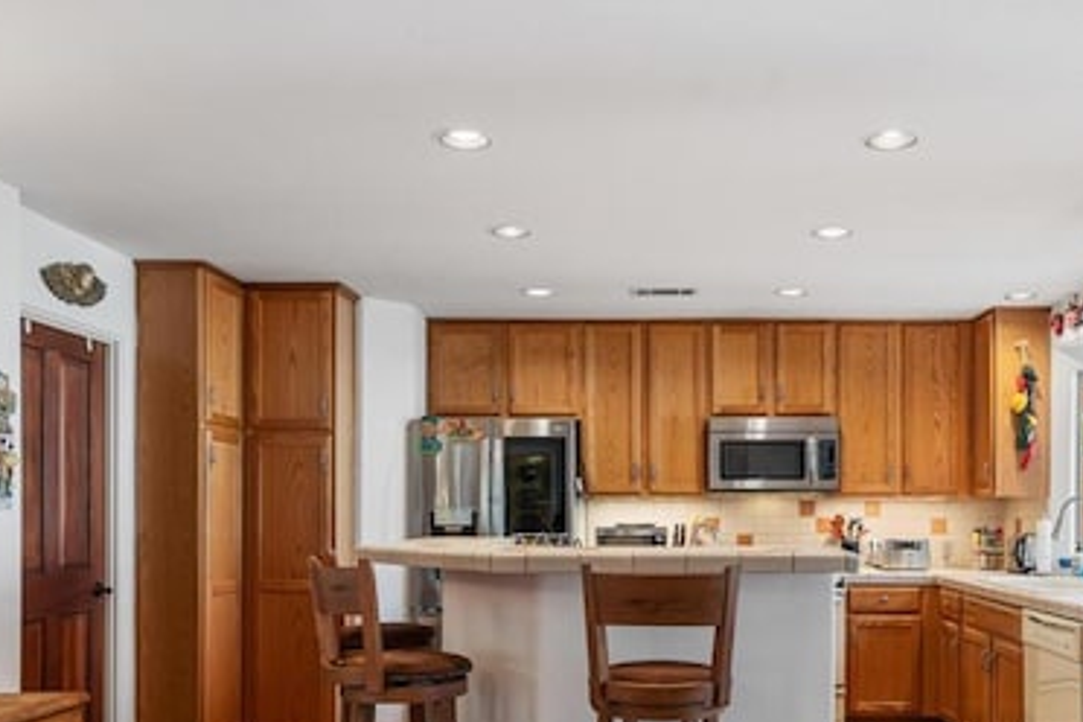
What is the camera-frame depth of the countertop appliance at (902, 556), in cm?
650.8
